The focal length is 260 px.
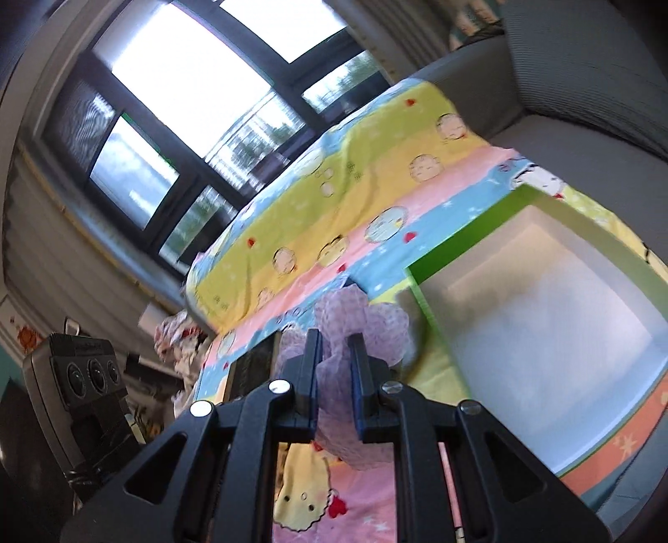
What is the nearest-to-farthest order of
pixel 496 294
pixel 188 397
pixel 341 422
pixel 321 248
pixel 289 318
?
1. pixel 341 422
2. pixel 496 294
3. pixel 289 318
4. pixel 321 248
5. pixel 188 397

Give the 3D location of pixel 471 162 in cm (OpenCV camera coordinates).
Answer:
(28.6, -23.5, 44.9)

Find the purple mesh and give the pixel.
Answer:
(368, 325)

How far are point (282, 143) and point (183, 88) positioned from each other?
0.65m

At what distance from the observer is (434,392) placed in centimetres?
23.9

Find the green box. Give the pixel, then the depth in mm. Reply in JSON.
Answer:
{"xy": [543, 318], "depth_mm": 199}

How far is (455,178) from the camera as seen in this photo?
45.0cm

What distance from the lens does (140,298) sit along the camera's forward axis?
1172 mm

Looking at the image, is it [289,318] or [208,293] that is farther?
[208,293]

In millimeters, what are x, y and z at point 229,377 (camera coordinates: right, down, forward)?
(-180, 176, 384)

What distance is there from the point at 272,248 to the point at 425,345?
19.59 inches

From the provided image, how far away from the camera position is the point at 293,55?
2.810 feet

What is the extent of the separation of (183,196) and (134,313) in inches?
31.01

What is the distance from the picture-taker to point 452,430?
0.06m

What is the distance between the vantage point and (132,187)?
1.09m

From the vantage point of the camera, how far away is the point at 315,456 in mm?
278

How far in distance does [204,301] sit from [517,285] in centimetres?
81.5

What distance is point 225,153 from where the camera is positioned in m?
1.15

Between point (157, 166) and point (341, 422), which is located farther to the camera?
point (157, 166)
